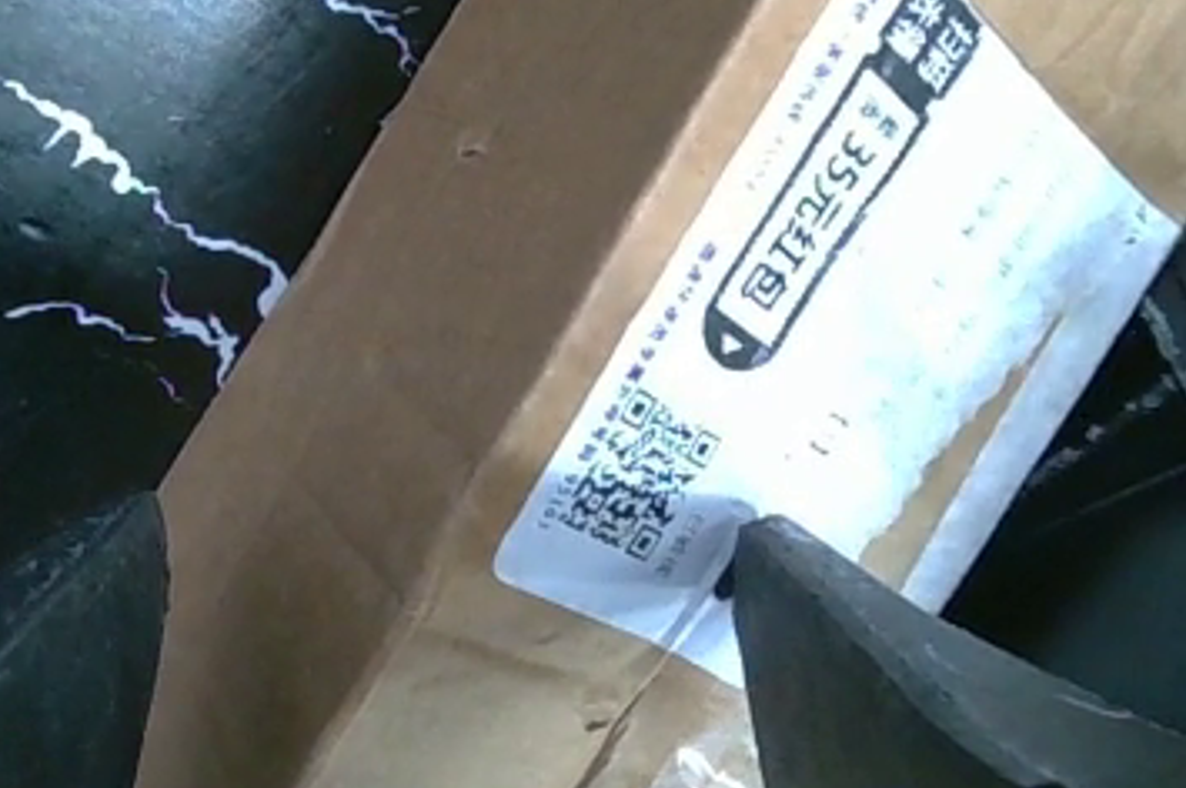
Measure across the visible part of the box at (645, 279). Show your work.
Real span ≈ 8.9 cm
Endpoints: (391, 123), (1003, 499)
Apparent span = √((1003 − 391)² + (499 − 123)²) = 718 px
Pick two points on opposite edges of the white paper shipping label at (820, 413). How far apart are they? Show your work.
Real span ≈ 7.2 cm
Endpoints: (676, 648), (1030, 74)
Apparent span = √((1030 − 676)² + (648 − 74)²) = 674 px
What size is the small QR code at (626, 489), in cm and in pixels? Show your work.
Real span ≈ 1.5 cm
Endpoints: (597, 540), (672, 410)
Apparent span = √((672 − 597)² + (540 − 410)²) = 150 px
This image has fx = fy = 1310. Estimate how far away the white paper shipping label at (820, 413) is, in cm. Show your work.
Distance from the camera = focal length × real span / apparent span = 1310 × 7.2 / 674 = 14.0 cm
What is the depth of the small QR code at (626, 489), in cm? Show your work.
Distance from the camera = focal length × real span / apparent span = 1310 × 1.5 / 150 = 13.1 cm
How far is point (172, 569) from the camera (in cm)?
16.2
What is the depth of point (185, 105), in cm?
17.2
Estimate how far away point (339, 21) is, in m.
0.178
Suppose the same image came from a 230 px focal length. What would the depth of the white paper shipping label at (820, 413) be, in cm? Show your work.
Distance from the camera = focal length × real span / apparent span = 230 × 7.2 / 674 = 2.5 cm
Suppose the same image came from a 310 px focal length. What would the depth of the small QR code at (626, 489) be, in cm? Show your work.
Distance from the camera = focal length × real span / apparent span = 310 × 1.5 / 150 = 3.1 cm
